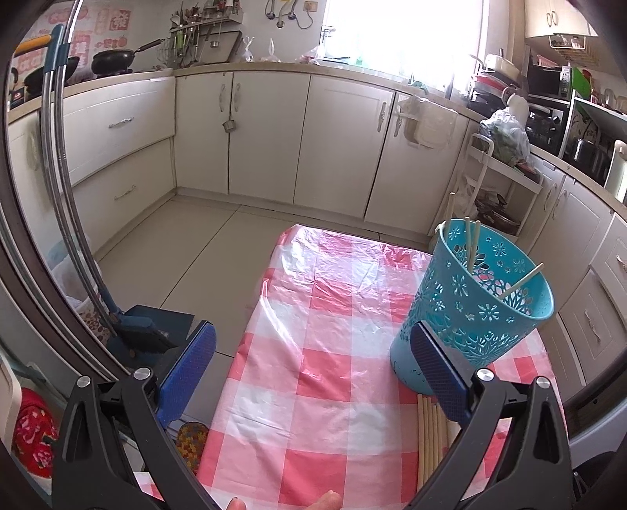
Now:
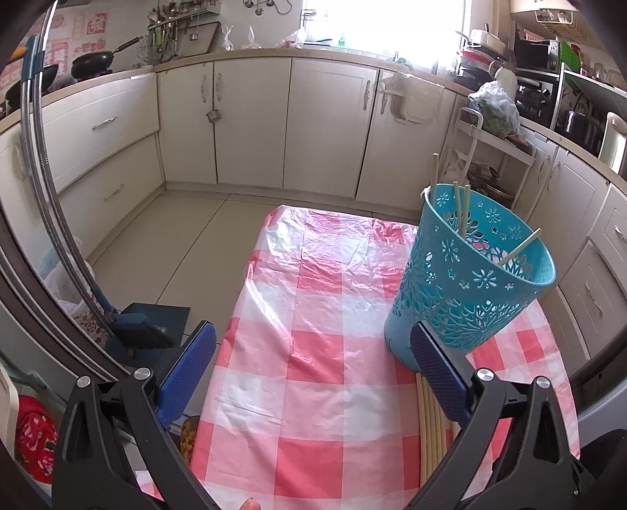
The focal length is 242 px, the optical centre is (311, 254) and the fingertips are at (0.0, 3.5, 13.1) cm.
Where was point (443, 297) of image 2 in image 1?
[450, 327]
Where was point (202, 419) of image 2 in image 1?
[212, 429]
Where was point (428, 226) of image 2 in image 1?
[440, 261]
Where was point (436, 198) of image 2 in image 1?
[449, 232]
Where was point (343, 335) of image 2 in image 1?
[352, 355]
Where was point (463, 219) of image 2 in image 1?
[472, 252]
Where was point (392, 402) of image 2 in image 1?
[394, 421]
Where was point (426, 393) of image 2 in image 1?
[426, 412]
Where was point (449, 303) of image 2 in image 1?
[455, 332]
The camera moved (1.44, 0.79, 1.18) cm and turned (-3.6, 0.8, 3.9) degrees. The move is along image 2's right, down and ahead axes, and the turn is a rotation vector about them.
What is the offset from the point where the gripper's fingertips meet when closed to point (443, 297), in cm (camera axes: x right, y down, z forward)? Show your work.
Same point in image 1: (450, 327)
Lens distortion: too large to triangulate
Depth by eye ≈ 15.1 cm
Right of the camera ≈ 9.4 cm
Down from the camera ≈ 3.0 cm
From the fingertips = (right, down, depth) - fingertips = (9.4, 3.0, 15.1) - (0.0, 3.5, 13.1) = (9.4, -0.5, 2.0) cm
Is that point where the fingertips would close? no
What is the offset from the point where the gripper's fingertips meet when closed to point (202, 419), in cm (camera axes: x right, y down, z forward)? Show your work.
Same point in image 1: (212, 429)
Lens distortion: too large to triangulate
Depth by eye ≈ 15.5 cm
Right of the camera ≈ -9.4 cm
Down from the camera ≈ 14.1 cm
From the fingertips = (right, down, depth) - fingertips = (-9.4, 14.1, 15.5) - (0.0, 3.5, 13.1) = (-9.4, 10.6, 2.4) cm
Is that point where the fingertips would close? no
